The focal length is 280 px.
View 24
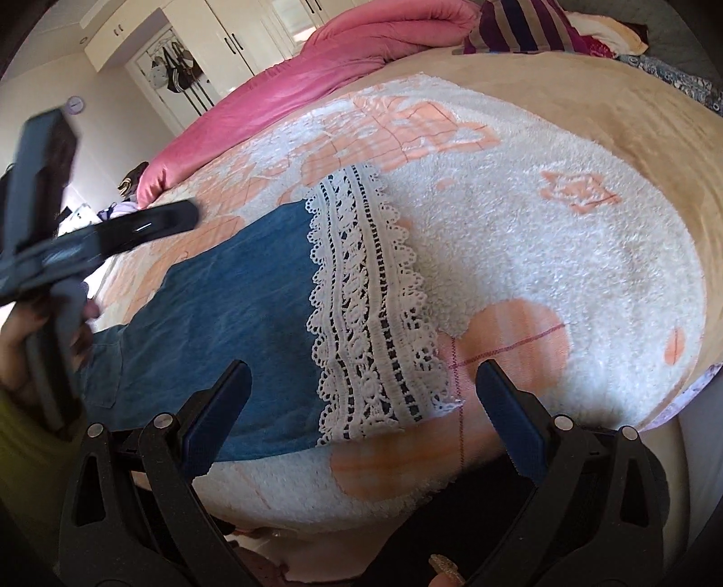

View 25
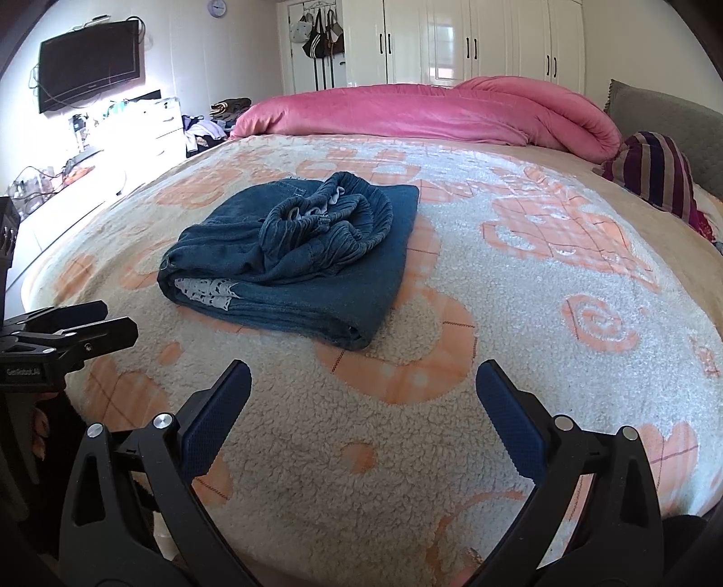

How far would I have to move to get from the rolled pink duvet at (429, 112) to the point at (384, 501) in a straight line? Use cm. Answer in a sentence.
I'd say 90.6 centimetres.
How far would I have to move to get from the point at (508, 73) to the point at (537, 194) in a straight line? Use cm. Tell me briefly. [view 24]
Around 43.1 centimetres.
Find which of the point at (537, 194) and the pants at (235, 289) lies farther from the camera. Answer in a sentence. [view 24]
I think the pants at (235, 289).
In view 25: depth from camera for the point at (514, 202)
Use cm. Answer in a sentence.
It's about 33.1 centimetres away.
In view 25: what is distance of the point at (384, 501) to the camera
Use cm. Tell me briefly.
Estimated at 9.3 centimetres.
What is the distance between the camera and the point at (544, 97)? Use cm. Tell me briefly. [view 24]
Somewhere near 25.0 centimetres.
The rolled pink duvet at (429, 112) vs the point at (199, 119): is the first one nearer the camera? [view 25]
yes
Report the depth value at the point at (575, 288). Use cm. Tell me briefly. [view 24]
Roughly 11.2 centimetres from the viewpoint.
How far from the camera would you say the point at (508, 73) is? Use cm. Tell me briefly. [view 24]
35.3 centimetres.
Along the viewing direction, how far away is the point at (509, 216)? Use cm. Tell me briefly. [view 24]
Close to 15.3 centimetres.
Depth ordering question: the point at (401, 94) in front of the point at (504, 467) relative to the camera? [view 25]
no
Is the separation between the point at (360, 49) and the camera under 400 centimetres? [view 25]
yes
